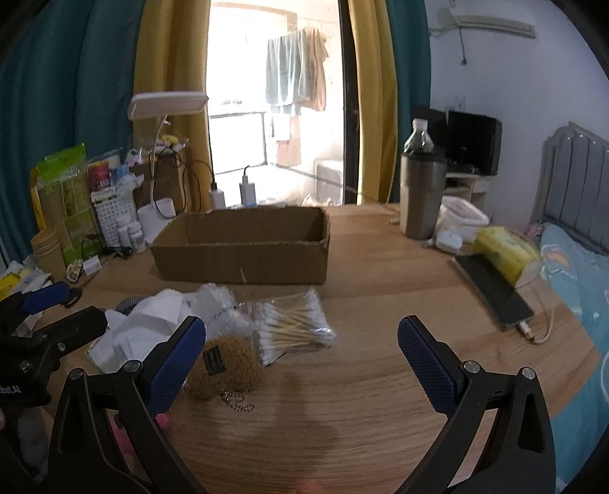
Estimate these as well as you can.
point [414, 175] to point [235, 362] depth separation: 179 millimetres
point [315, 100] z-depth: 1452 millimetres
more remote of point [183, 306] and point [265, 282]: point [265, 282]
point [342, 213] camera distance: 533 millimetres
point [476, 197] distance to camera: 1361 millimetres
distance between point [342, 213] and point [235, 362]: 428 millimetres
